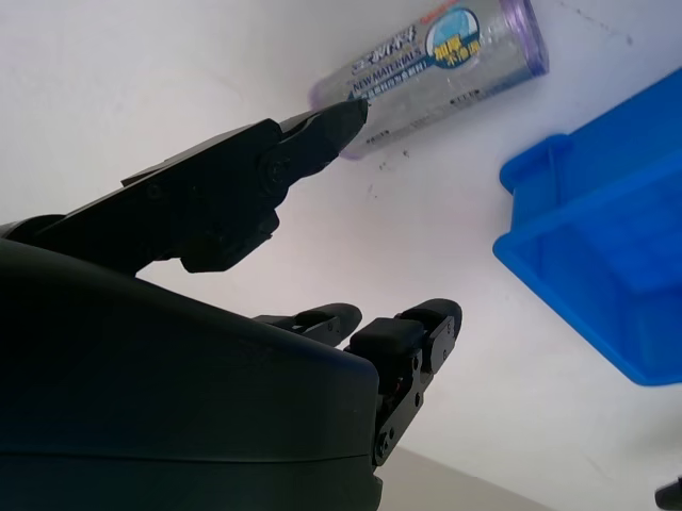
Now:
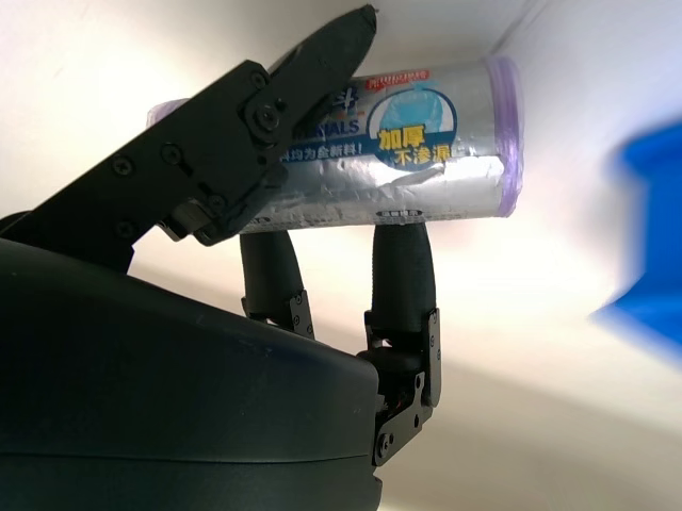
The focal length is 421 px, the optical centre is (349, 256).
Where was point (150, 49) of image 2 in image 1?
[192, 91]
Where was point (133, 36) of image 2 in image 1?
[183, 81]
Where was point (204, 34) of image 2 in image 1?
[232, 83]
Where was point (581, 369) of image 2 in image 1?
[502, 443]
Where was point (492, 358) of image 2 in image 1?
[423, 431]
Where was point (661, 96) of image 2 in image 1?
[502, 146]
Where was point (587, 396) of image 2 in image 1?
[514, 488]
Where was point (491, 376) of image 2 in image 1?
[424, 462]
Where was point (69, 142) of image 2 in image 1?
[95, 163]
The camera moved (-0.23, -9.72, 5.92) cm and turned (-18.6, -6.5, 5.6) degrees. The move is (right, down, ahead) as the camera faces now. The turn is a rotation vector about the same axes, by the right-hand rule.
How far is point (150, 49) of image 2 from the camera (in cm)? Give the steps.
Same point in image 1: (192, 91)
Lens distortion: small
Corrected for the turn = (192, 91) rotated by (18.6, 6.5, -5.6) degrees = (194, -67)
Disparity in y = -67 - 49 = -116 px
Pixels from centre = -67 - 256 = -323 px
Depth = (focal length * move down - pixels from centre * move ahead) / disparity = (421 * (-9.72) - (-323) * 5.92) / (-116) = (-4092.12 - (-1912.16)) / (-116) = -2179.96 / (-116) = 18.8 cm
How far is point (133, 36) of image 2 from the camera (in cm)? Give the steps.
Same point in image 1: (183, 81)
Lens distortion: small
Corrected for the turn = (183, 81) rotated by (18.6, 6.5, -5.6) degrees = (182, -79)
Disparity in y = -79 - 36 = -115 px
Pixels from centre = -79 - 256 = -335 px
Depth = (focal length * move down - pixels from centre * move ahead) / disparity = (421 * (-9.72) - (-335) * 5.92) / (-115) = (-4092.12 - (-1983.2)) / (-115) = -2108.92 / (-115) = 18.3 cm
